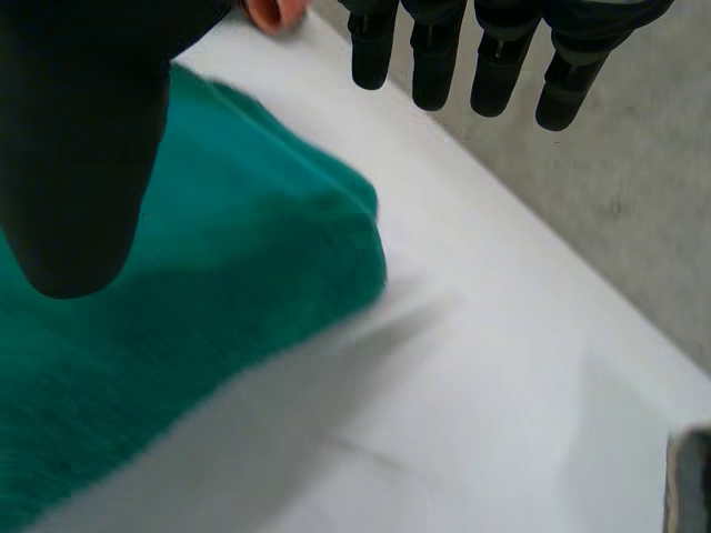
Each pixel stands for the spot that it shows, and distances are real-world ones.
Estimate the distance that separates the spot at (432, 492) and the spot at (608, 440).
0.176m
How much distance separates the camera from the spot at (432, 259)?
0.348m
Give the depth of the spot at (520, 234) relative to the camera.
0.511m
In terms of distance to the camera, which is greater: the spot at (608, 440) or the spot at (606, 284)?
The spot at (606, 284)
Let me know the depth of the spot at (336, 428).
0.193m
Please give distance of the spot at (336, 428) from the spot at (606, 284).
0.501m
distance from camera to the spot at (432, 492)?
0.195m
